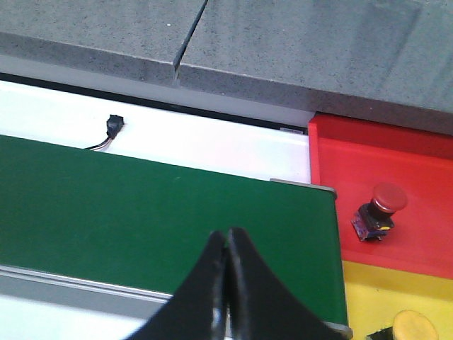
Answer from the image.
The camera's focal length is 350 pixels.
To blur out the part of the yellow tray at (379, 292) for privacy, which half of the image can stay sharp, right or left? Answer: Left.
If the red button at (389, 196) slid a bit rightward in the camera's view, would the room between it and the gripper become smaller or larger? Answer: Larger.
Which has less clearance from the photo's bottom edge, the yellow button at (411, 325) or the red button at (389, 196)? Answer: The yellow button.
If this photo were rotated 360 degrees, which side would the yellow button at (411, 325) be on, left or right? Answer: Right.
